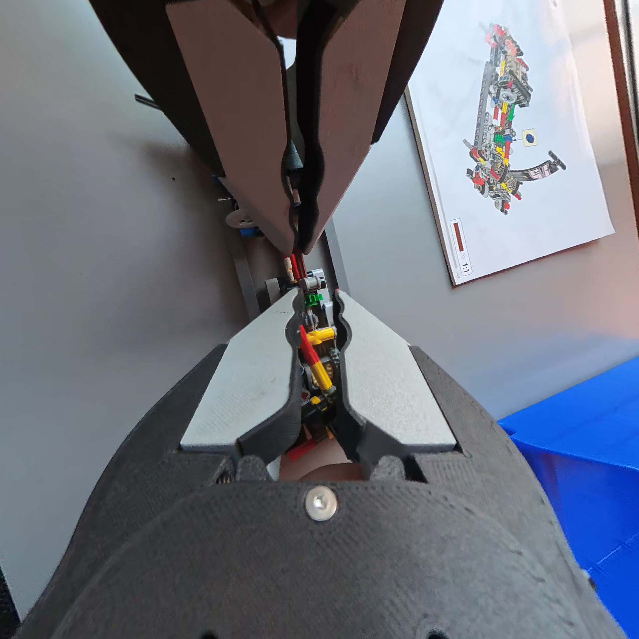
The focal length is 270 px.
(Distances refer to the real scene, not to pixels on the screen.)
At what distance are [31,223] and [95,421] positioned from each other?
11.5 cm

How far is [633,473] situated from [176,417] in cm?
42.5

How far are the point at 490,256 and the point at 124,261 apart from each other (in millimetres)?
271

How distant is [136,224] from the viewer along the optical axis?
16.0 centimetres

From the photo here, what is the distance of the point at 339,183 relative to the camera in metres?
0.112

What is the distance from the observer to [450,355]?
0.729ft

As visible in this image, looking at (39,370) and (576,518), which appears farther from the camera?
(576,518)

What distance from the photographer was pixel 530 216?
0.786 ft

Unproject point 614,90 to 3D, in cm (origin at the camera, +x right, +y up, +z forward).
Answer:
(29.4, 22.8, 26.7)

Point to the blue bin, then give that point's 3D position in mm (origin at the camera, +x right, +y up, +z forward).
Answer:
(570,484), at (231, -151, 246)

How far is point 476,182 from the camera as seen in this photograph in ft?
0.735

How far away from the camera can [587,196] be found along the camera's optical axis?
257 mm

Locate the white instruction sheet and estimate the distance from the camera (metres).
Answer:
(512, 138), 0.234 metres

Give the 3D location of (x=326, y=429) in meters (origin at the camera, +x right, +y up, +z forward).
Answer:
(0.004, -0.061, 0.148)

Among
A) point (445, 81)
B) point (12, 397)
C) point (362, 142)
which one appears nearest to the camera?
point (362, 142)

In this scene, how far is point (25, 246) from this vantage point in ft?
0.477

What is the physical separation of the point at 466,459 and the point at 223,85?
0.370 ft

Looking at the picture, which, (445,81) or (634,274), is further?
(634,274)

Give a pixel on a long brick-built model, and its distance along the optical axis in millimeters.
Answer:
[318,366], 142 millimeters

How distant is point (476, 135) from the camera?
0.733 feet
